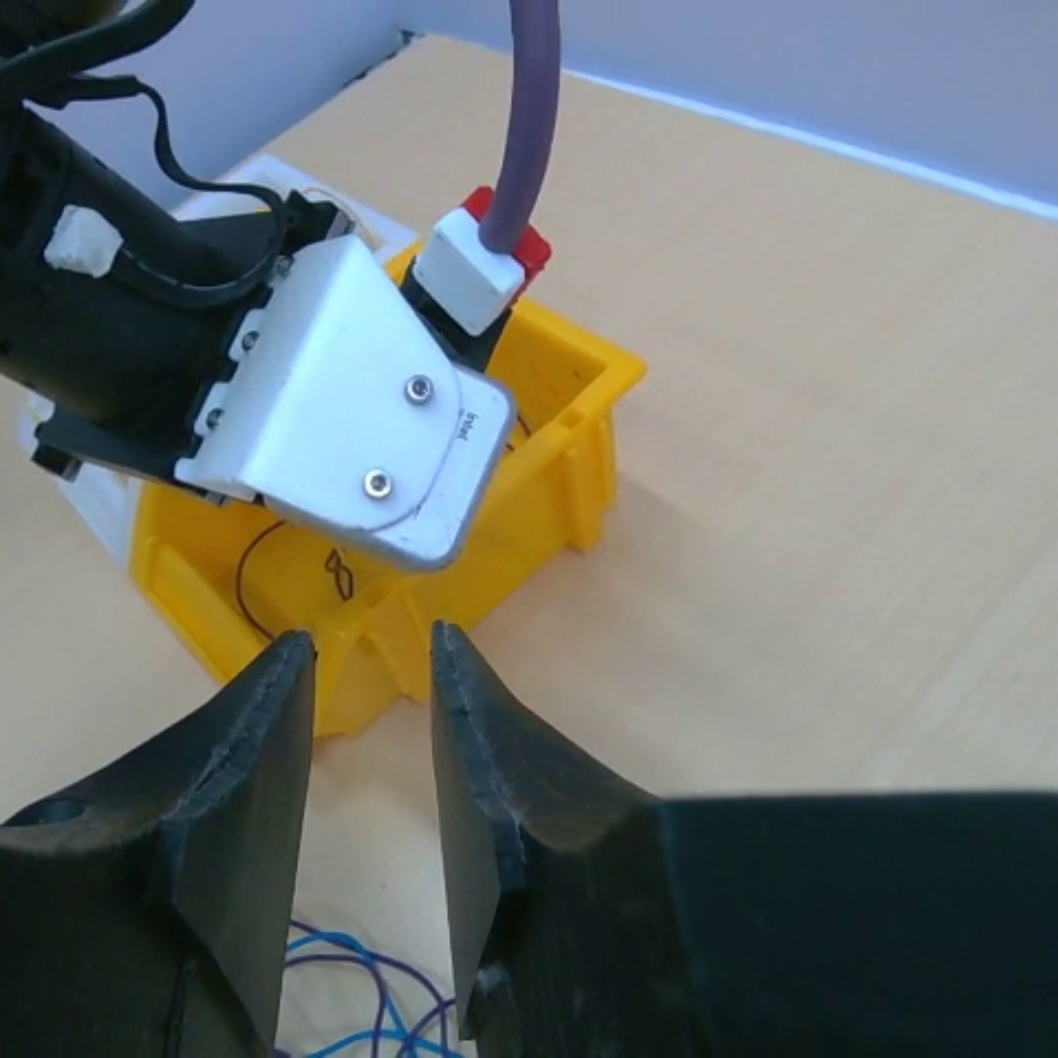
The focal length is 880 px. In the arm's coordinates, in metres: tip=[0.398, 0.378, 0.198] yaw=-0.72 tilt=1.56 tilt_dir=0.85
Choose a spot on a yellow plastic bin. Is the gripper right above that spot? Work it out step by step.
Yellow plastic bin: pixel (236, 574)
Going straight down, the gripper lands at: (504, 922)
Error right in the picture ≈ -0.100 m
Error up in the picture ≈ 0.145 m
Picture right, in the arm's axes = (cos(yaw), sin(yaw)) = (cos(-0.72), sin(-0.72)) = (0.752, -0.659)
Picture up, in the arm's axes = (-sin(yaw), cos(yaw)) = (0.659, 0.752)
Move = error right * picture right + error up * picture up = -0.100 * (0.752, -0.659) + 0.145 * (0.659, 0.752) = (0.020, 0.175) m
Goal = tip + move = (0.398, 0.378) + (0.020, 0.175) = (0.418, 0.553) m
Length of the move = sqrt(0.020^2 + 0.175^2) = 0.176 m
Lined up (within 0.02 m)? 0.176 >= 0.02, so no
